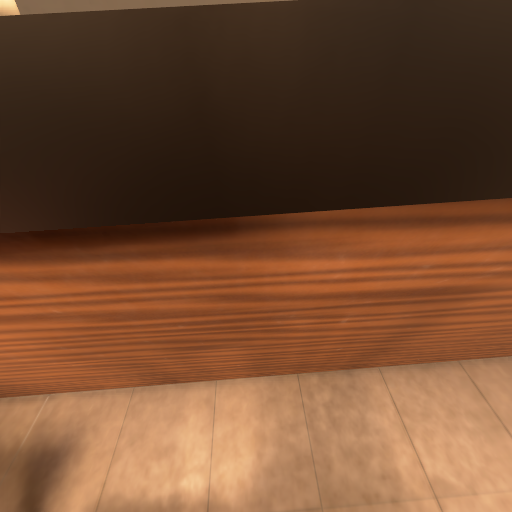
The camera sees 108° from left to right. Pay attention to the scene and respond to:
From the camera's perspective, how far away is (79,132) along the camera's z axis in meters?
0.080

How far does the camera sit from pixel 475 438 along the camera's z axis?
840mm

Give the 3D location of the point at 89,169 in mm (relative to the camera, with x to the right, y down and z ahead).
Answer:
(-81, -42, 91)

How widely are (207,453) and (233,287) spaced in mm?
975

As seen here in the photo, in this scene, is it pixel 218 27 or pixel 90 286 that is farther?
pixel 90 286

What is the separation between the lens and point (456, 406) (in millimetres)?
915

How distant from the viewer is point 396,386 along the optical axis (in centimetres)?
97.7

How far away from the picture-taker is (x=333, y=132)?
8.6 cm

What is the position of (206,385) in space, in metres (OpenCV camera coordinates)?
(-0.268, 0.702, 1.012)

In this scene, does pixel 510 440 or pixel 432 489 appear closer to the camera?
pixel 432 489

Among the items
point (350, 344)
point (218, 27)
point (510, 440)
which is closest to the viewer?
point (218, 27)

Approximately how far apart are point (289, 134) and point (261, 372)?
107.9cm

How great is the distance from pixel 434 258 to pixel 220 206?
40.2cm

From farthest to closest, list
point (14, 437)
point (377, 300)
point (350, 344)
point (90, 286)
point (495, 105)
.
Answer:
point (14, 437) → point (350, 344) → point (377, 300) → point (90, 286) → point (495, 105)

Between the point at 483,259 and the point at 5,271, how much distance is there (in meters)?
0.799

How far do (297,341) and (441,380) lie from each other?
993mm

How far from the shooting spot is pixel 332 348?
2.322 feet

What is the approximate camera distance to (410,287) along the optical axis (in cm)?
40.0

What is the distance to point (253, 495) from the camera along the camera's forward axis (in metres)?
0.756

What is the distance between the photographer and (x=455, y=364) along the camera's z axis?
1033 mm

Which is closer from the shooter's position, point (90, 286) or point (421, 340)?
point (90, 286)

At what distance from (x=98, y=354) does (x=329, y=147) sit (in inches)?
32.17

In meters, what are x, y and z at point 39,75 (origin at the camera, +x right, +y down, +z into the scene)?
(-0.078, -0.065, 0.067)
